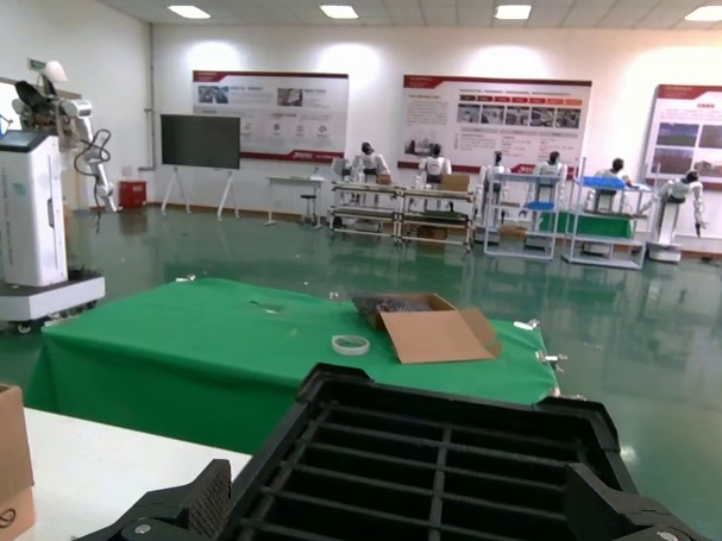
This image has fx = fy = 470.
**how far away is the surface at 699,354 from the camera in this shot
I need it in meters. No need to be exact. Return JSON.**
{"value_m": 3.25}

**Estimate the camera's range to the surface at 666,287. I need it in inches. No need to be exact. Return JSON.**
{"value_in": 202}

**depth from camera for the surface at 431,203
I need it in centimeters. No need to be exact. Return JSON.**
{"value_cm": 657}

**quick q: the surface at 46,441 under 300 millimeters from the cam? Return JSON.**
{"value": false}

